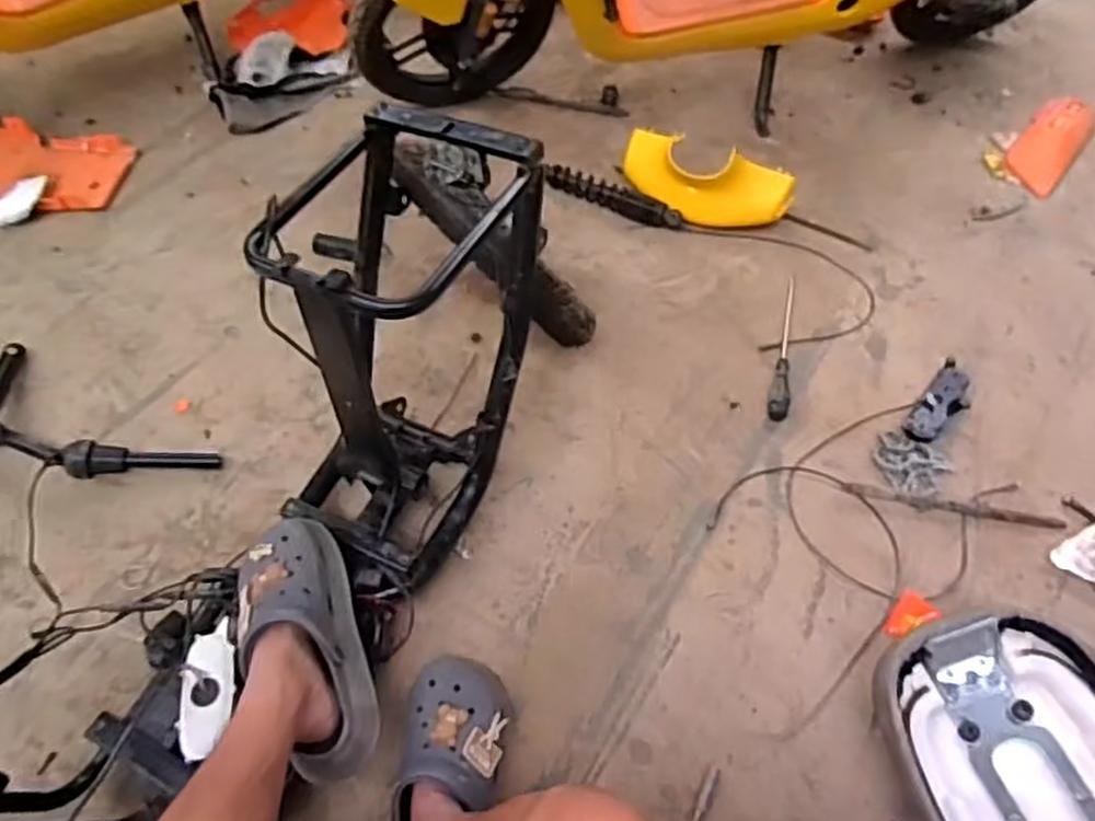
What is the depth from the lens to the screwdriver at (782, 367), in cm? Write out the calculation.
Edge pixels: (788, 281), (783, 420)
Real span across the line of sight ≈ 21.3 cm
Span in the image = sqrt((788 - 783)^2 + (420 - 281)^2) = 139 px
Focal length ≈ 770 px
Distance from the camera = focal length * real span / span in the image = 770 * 21.3 / 139 = 118.0 cm
